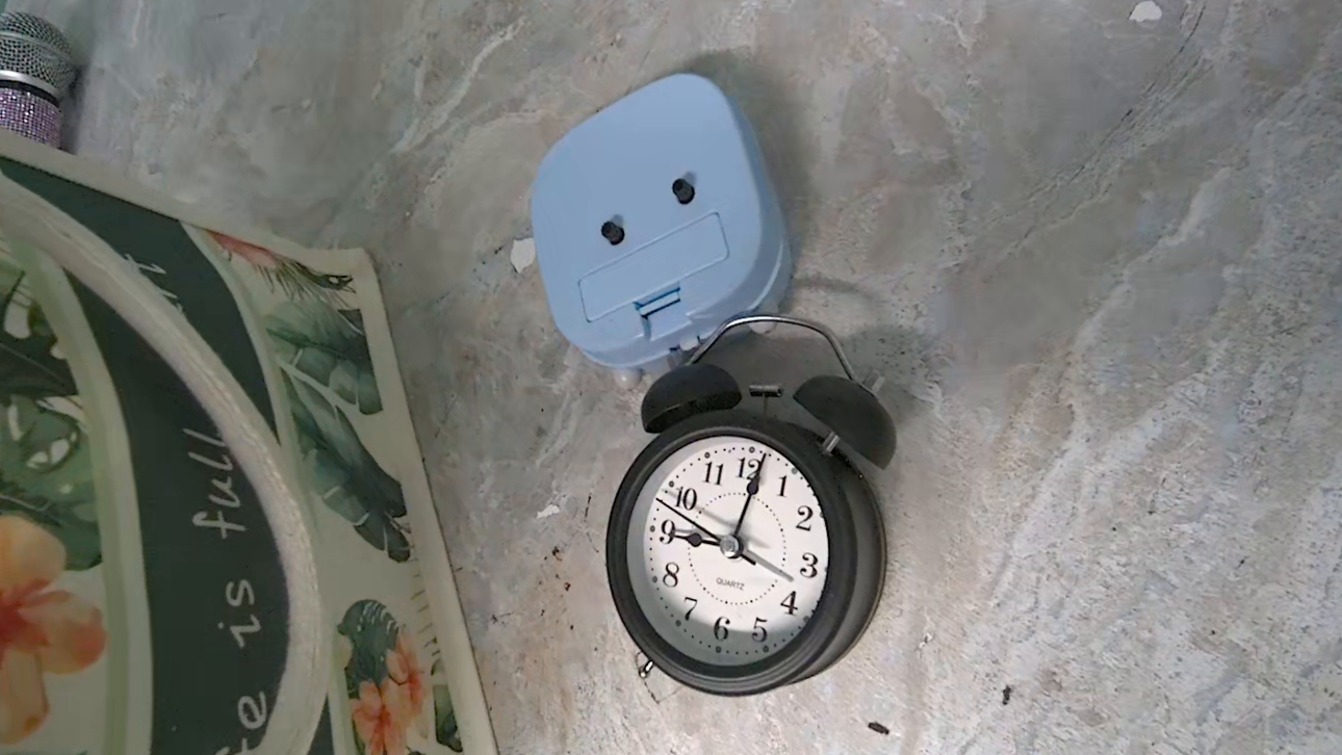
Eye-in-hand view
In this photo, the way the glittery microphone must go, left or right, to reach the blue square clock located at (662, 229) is right.
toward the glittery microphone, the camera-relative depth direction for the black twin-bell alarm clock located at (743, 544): farther
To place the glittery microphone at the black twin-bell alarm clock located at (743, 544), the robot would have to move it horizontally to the right in the image.
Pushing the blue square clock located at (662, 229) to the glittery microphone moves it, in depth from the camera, farther
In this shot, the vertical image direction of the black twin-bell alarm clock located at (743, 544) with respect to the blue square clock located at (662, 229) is down.
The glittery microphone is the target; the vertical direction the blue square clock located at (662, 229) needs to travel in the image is up.
